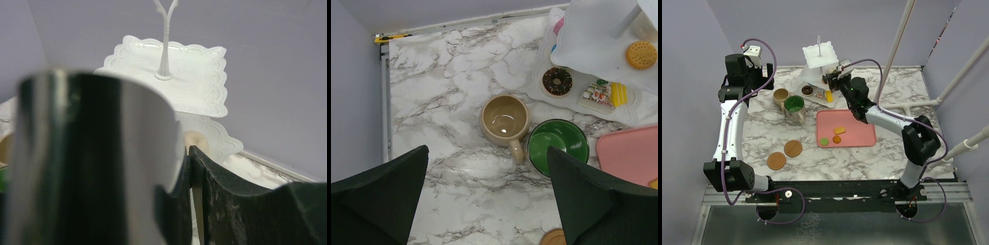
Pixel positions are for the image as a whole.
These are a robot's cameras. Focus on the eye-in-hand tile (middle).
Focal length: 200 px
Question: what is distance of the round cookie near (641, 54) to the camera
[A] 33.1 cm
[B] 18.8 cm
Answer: A

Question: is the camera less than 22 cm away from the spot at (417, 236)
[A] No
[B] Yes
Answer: A

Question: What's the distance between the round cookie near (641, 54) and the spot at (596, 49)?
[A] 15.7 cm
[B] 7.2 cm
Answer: B

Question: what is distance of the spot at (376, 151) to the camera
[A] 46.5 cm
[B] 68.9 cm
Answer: A

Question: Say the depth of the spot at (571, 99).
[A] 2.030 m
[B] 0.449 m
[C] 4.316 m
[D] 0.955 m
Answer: B

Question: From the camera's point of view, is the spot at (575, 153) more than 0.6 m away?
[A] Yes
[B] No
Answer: B

